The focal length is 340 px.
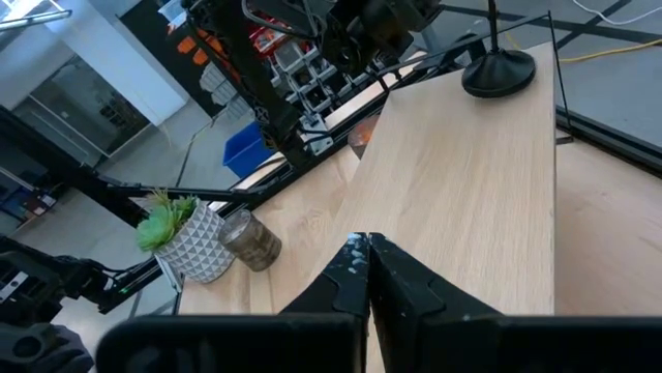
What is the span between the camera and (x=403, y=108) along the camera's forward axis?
422 mm

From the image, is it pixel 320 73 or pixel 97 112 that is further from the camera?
pixel 97 112

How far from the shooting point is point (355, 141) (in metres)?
0.579

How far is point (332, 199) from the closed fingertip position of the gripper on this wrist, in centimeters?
53.3

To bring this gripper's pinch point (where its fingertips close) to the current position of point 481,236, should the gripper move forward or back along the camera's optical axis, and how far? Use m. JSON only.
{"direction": "forward", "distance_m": 0.136}

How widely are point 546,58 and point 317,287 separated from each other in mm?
374

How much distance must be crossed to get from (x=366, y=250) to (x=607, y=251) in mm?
355

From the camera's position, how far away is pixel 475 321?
3.9 centimetres

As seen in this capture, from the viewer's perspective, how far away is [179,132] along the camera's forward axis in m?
5.214

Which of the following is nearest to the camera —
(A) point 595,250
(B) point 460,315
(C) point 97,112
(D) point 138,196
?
(B) point 460,315

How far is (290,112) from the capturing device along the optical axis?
66.9cm

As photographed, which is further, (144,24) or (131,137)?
(131,137)

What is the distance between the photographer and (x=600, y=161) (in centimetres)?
38.9

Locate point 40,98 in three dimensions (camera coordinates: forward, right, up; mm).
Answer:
(4830, -4269, 1330)

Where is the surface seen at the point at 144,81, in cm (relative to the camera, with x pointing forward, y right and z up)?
(514.2, -292.3, 168.4)

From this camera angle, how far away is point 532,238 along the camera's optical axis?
0.733ft

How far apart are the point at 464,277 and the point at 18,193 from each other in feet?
22.071

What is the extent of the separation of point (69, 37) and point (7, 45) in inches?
28.41

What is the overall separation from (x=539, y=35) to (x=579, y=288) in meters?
2.518

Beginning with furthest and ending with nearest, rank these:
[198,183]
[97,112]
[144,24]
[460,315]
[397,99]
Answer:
[97,112]
[144,24]
[198,183]
[397,99]
[460,315]

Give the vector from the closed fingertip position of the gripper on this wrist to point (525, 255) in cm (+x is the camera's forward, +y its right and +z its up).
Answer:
(10.9, 11.7, -2.5)

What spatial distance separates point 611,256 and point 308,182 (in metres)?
0.531

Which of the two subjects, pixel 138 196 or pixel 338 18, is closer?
pixel 338 18

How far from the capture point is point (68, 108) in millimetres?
4988

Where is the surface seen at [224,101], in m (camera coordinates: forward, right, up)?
(3.047, -0.983, 0.812)

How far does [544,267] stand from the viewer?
207 mm

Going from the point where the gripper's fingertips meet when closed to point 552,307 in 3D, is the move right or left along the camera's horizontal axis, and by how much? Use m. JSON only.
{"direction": "right", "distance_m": 0.117}
